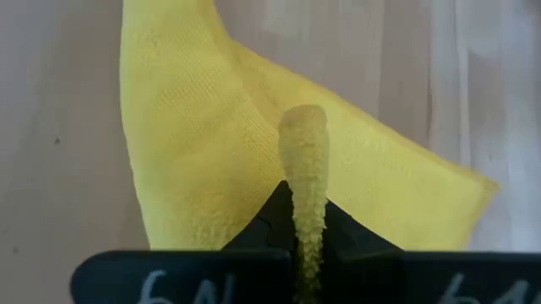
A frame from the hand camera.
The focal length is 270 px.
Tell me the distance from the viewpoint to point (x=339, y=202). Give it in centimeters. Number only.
15.9

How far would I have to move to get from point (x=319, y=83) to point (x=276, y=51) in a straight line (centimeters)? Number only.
3.2

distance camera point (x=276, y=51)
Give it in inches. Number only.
6.3

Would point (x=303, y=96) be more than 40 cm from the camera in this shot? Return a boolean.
false

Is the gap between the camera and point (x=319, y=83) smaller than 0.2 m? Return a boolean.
true

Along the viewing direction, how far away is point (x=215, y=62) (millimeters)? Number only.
142

